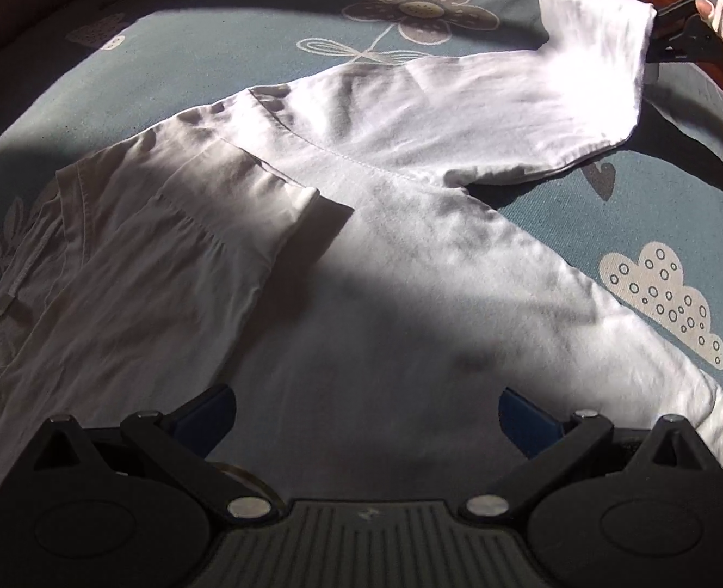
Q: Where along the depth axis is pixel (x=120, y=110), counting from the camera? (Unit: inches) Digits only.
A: 10.2
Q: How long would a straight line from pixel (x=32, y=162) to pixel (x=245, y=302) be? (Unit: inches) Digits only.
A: 9.6
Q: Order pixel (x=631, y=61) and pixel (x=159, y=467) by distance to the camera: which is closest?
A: pixel (x=159, y=467)
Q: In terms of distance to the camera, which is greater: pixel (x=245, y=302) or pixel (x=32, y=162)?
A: pixel (x=32, y=162)
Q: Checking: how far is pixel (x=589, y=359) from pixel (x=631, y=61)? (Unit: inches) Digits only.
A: 9.2
